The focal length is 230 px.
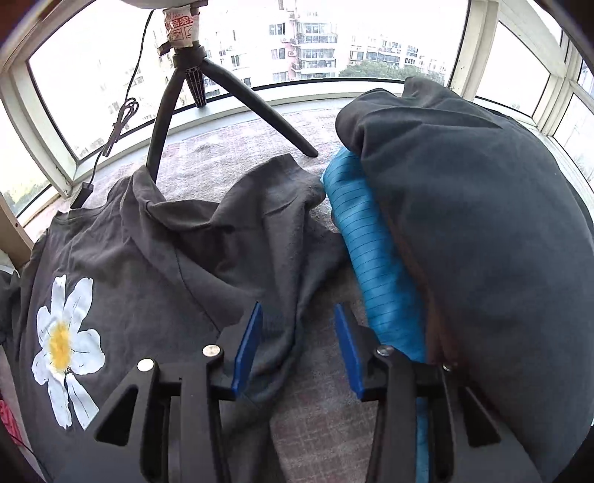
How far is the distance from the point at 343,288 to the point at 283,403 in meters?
0.097

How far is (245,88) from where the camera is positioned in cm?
18.7

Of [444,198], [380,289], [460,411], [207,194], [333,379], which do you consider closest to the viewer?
[460,411]

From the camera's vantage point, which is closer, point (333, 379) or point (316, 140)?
point (333, 379)

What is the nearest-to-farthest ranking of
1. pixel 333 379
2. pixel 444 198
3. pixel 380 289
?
pixel 444 198 → pixel 380 289 → pixel 333 379

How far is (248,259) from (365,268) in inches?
3.27

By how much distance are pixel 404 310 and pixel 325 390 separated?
0.085 meters

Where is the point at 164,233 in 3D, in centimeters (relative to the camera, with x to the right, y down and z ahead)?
(-10.2, -1.1, 15.3)

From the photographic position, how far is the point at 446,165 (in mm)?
63

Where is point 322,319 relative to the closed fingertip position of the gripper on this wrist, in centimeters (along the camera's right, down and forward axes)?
(1.7, 1.5, 3.1)

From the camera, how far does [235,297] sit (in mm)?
146

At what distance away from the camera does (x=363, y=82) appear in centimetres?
35.4

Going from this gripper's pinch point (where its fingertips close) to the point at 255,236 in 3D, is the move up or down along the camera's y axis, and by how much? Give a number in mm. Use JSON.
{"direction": "up", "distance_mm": 45}

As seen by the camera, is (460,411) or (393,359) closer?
(460,411)

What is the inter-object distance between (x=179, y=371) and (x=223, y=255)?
0.106 metres

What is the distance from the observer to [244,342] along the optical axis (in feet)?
0.258

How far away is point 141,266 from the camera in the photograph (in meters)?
0.171

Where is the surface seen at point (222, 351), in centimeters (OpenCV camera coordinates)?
(-2.6, 3.5, 7.0)

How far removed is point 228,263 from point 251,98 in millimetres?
171

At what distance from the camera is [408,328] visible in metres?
0.097

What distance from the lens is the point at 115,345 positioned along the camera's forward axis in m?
0.135

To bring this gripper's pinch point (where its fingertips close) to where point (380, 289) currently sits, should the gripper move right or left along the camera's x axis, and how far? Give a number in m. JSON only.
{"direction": "right", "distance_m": 0.040}

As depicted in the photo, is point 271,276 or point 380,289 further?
point 271,276

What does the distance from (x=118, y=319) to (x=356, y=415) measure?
0.208 m

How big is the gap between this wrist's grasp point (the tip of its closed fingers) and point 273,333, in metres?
0.028

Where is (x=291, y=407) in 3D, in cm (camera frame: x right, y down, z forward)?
(-0.4, 11.1, 13.2)

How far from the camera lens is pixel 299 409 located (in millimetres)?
131
